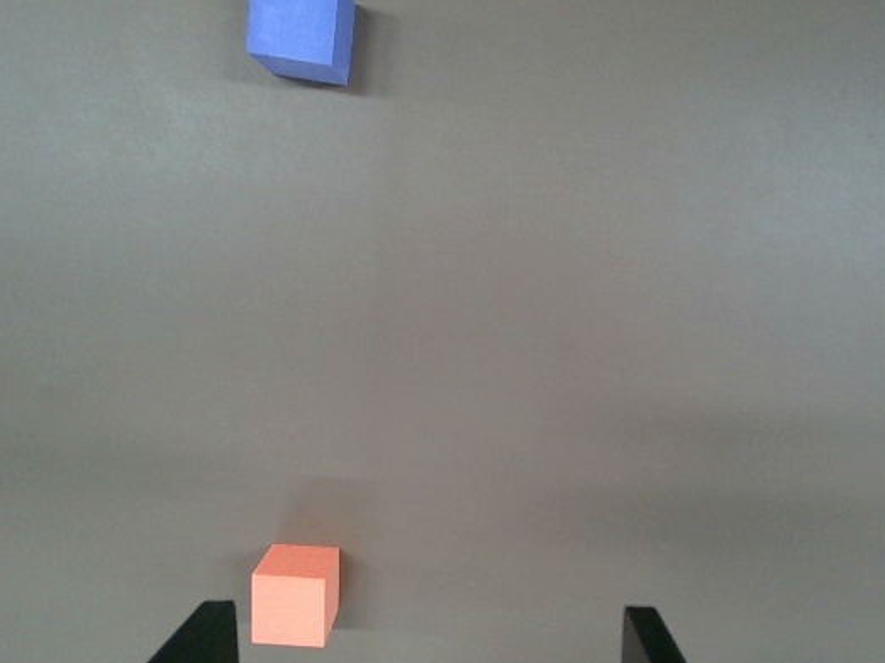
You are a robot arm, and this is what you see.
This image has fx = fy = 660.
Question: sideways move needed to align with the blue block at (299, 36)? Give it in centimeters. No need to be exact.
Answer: left 11 cm

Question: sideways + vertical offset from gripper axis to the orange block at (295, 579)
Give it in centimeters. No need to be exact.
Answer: left 14 cm, down 15 cm

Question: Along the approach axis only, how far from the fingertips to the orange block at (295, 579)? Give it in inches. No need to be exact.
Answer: 14 in

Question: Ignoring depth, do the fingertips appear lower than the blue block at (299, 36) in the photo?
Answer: yes

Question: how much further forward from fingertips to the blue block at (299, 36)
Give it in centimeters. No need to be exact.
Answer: 32 cm

